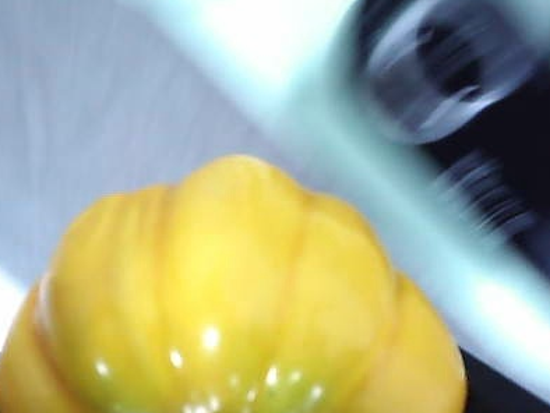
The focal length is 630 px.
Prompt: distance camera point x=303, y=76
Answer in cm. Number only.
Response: 18.1

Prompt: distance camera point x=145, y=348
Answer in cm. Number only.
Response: 8.6

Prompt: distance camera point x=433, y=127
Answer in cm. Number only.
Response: 17.7

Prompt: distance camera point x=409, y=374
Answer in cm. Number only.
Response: 9.4

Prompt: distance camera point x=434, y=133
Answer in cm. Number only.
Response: 17.9

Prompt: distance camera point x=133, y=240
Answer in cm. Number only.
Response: 9.5

